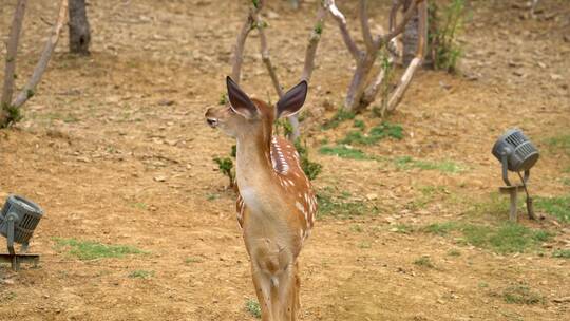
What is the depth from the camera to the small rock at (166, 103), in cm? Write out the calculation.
Opposite edges: (158, 102), (175, 103)
Real span parallel to the image plane ≈ 21.8 cm
Span in the image = √((175 − 158)² + (103 − 102)²) = 17 px
Focal length ≈ 2010 px
Depth = focal length × real span ÷ span in the image = 2010 × 21.8 ÷ 17 = 2577.5 cm
